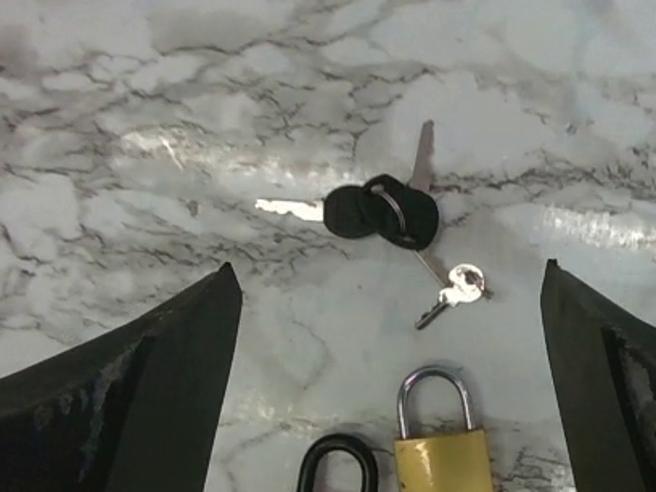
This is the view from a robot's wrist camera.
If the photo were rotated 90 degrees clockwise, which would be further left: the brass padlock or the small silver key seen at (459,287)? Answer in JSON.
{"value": "the brass padlock"}
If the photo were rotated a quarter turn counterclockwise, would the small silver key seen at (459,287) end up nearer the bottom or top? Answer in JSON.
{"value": "top"}
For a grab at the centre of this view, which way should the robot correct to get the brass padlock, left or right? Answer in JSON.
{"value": "right"}
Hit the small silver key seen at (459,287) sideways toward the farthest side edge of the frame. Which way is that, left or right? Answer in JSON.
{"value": "left"}
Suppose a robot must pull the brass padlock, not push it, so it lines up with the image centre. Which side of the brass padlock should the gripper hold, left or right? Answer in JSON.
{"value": "left"}
